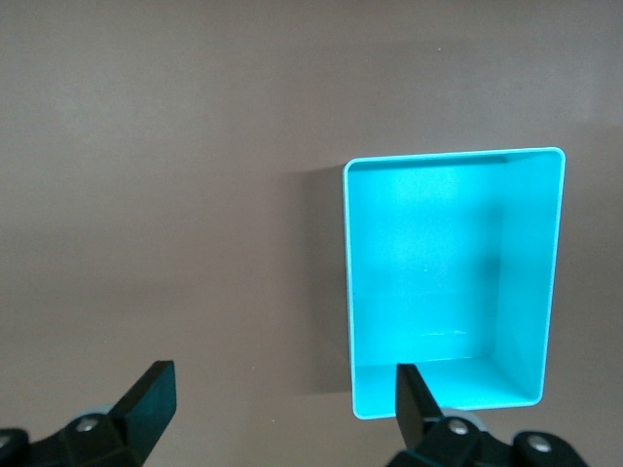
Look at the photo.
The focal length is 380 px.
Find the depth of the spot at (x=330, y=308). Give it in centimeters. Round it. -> 54 centimeters.
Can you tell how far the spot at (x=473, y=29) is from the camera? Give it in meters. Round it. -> 0.47 meters.
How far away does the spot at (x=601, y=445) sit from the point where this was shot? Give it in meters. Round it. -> 0.61 meters.
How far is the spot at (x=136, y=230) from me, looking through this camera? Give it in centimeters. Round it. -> 50 centimeters.
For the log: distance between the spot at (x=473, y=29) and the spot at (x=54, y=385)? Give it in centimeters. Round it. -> 75 centimeters.
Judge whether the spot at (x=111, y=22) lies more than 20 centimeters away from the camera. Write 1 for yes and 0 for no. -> 1
